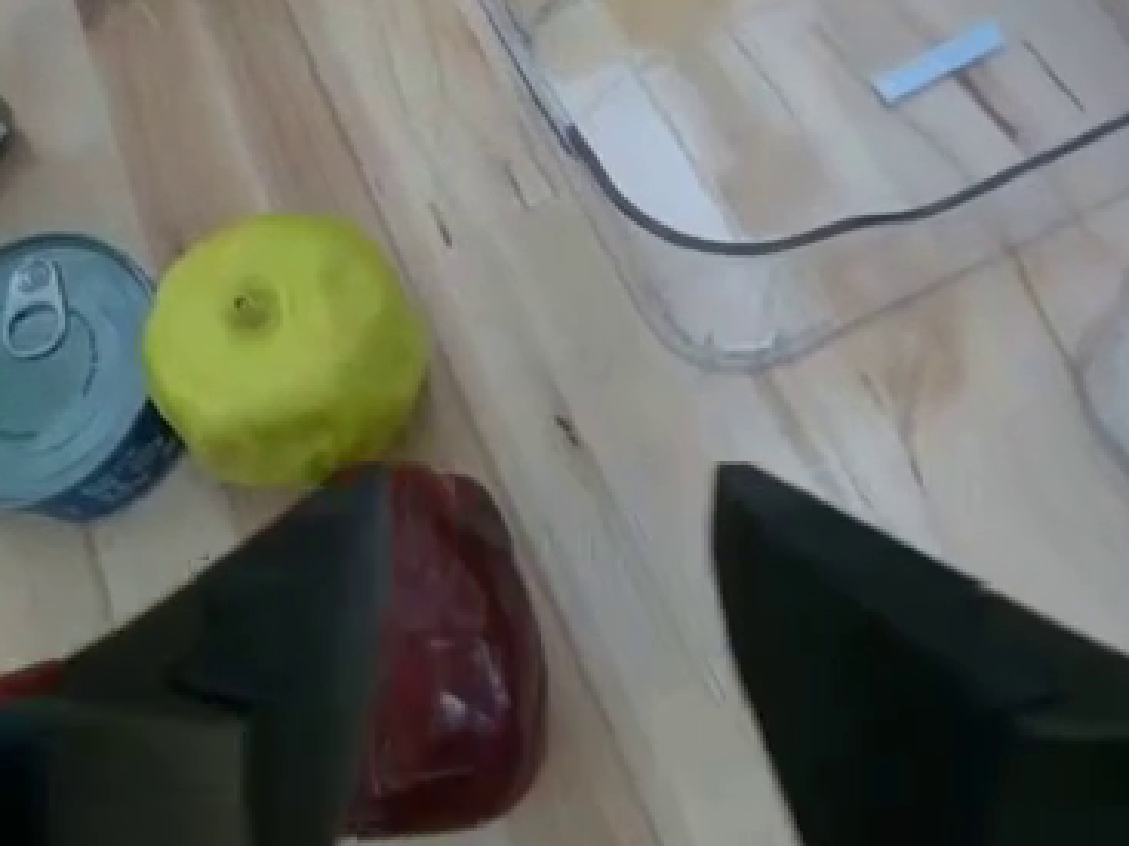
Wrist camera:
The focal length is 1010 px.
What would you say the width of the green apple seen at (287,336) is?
I'd estimate 2.8 inches.
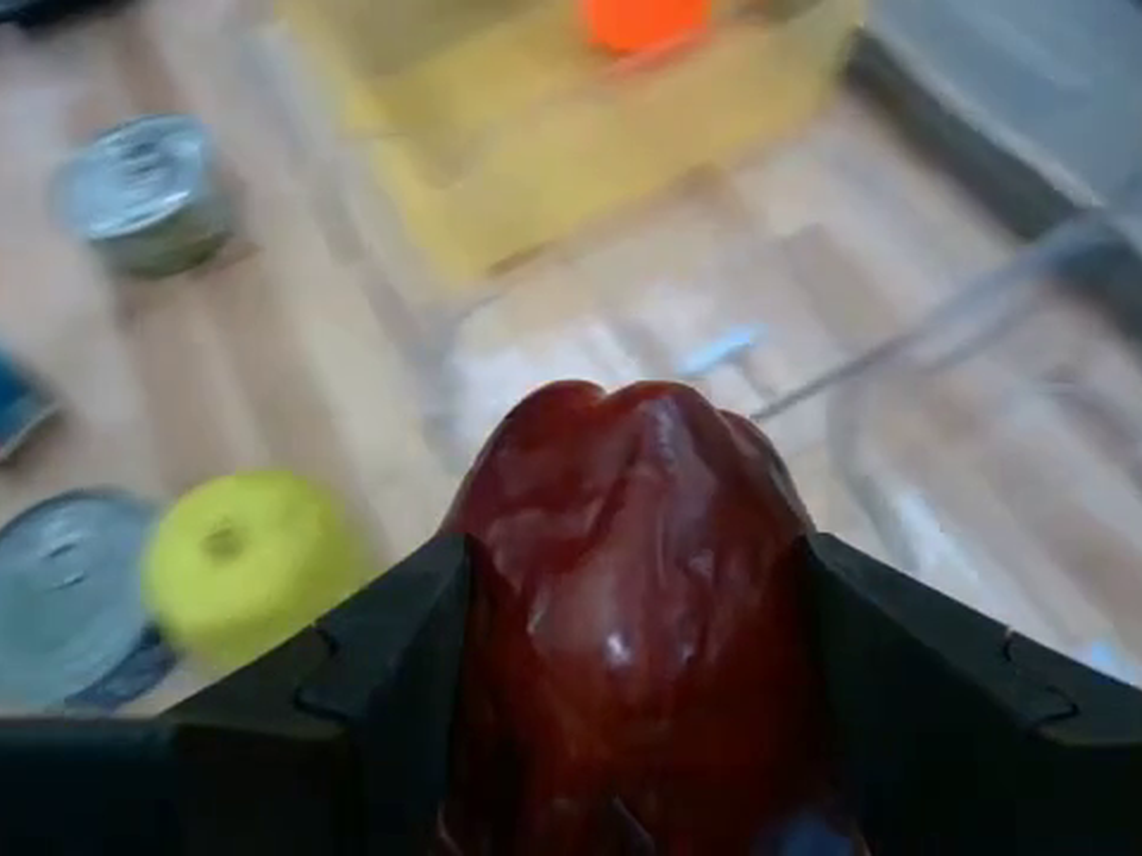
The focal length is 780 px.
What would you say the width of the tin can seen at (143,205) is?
I'd estimate 3.0 inches.
